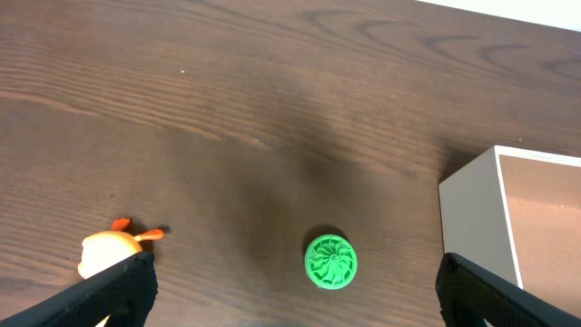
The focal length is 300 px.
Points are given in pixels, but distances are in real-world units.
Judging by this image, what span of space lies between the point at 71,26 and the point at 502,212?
1.907 ft

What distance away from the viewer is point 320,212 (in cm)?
33.5

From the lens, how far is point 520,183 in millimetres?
321

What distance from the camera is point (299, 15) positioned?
1.545ft

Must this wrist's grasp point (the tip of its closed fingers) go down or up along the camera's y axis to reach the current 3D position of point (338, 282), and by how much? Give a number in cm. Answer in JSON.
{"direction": "down", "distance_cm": 8.0}

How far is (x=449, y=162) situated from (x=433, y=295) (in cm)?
16.7

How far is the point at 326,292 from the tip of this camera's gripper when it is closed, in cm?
22.9

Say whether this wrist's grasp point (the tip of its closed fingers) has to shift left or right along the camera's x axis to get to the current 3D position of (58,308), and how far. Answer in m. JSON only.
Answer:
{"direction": "left", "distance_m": 0.050}

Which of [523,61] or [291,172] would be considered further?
[523,61]

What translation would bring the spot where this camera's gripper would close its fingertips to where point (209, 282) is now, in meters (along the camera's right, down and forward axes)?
(-0.083, 0.084, 0.200)

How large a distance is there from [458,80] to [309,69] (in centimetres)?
22.7

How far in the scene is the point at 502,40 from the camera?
485 millimetres

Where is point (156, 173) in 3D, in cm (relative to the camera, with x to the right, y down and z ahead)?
(-15.7, 1.0, 33.9)

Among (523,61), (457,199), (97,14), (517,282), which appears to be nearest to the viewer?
(517,282)

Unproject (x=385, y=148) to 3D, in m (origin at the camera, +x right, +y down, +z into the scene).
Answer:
(0.119, -0.020, 0.378)

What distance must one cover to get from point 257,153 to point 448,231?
23.4cm

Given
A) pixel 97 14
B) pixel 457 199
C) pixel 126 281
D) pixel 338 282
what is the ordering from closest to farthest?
1. pixel 126 281
2. pixel 338 282
3. pixel 457 199
4. pixel 97 14

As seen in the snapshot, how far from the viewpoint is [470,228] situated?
284 millimetres

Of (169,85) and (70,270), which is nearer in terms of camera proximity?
(70,270)

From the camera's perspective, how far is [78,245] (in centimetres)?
29.8

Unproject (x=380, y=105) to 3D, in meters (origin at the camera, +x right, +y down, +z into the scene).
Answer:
(0.122, -0.081, 0.407)

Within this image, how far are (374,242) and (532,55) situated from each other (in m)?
0.428

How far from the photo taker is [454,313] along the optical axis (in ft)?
0.266

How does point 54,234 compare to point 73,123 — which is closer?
point 54,234

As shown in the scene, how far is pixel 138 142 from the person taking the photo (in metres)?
0.354

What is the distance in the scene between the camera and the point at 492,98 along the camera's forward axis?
0.431 m

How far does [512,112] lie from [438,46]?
147mm
